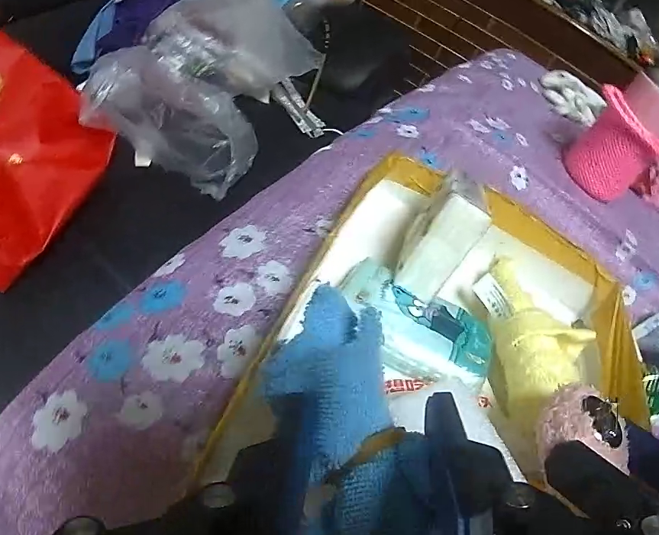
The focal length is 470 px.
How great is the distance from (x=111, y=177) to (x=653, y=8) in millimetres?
1446

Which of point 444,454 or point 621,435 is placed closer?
point 444,454

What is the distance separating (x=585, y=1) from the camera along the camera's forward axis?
3.269 ft

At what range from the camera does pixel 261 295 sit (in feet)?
0.726

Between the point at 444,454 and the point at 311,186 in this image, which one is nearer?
the point at 444,454

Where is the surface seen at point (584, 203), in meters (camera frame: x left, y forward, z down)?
(-0.260, 0.432, -0.069)

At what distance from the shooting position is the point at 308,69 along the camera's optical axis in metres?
0.892

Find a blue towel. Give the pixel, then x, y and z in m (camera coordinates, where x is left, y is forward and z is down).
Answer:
[353,419], at (-0.006, 0.114, 0.038)

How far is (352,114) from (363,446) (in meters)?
1.037

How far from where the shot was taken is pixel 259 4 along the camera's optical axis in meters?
0.797

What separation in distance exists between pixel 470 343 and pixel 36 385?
0.620 ft

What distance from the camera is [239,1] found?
78.3 cm

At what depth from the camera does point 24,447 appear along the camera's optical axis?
143 millimetres

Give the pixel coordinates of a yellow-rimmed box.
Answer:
[612,293]

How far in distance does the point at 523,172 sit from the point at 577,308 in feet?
0.474

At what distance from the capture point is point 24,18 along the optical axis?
2.143ft

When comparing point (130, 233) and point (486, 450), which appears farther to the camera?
point (130, 233)

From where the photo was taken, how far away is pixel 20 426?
148 millimetres

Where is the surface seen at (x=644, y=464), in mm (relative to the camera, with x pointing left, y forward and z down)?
(-126, 147, 79)
